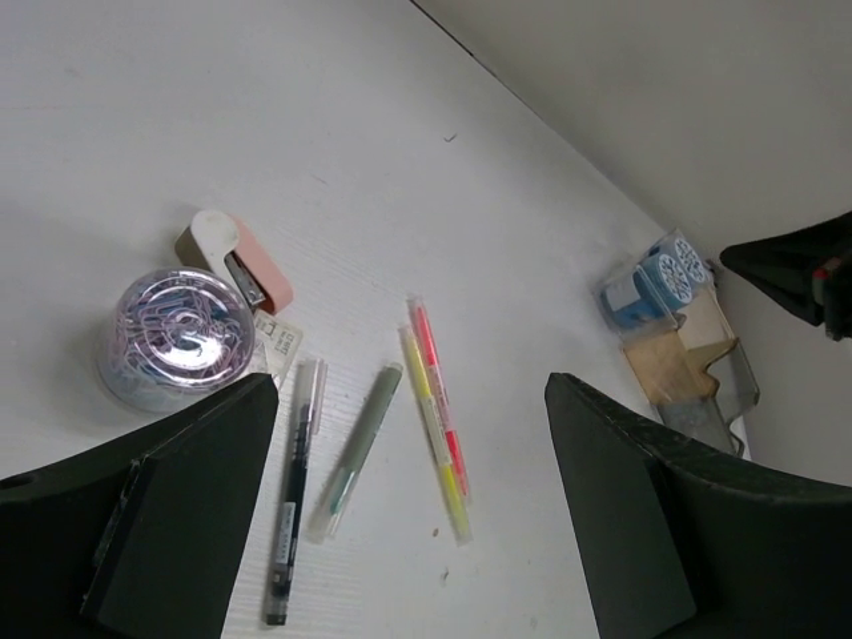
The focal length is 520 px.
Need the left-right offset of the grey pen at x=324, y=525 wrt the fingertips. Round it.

To be in line with the grey pen at x=324, y=525, the fingertips should slide 2 inches to the left.

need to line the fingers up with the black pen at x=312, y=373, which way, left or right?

For alignment with the black pen at x=312, y=373, the direction of travel is left.

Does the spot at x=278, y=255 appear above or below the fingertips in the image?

In the image, the spot at x=278, y=255 is above the fingertips.

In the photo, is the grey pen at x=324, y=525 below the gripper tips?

Yes.

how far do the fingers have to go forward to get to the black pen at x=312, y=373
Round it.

The approach depth from the fingertips to the black pen at x=312, y=373 is about 4 inches.

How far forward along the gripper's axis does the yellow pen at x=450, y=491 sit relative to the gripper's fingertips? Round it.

Projected onto the approach axis, the distance from the fingertips to the yellow pen at x=450, y=491 comes to 2 inches.

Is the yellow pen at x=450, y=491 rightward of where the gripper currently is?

yes

